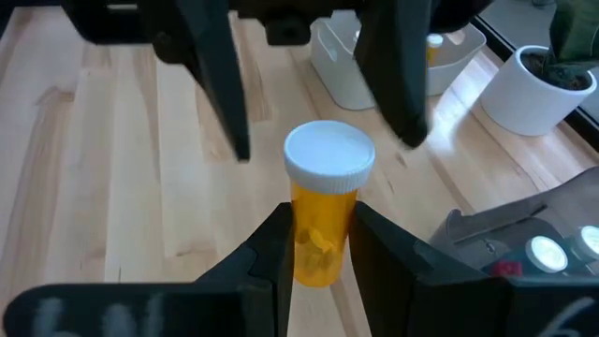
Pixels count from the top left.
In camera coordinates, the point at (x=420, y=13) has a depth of 3.8 inches.
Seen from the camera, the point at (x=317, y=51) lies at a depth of 15.8 inches.
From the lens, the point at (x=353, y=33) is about 17.5 inches away.
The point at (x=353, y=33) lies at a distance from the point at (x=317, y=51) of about 3.3 inches.
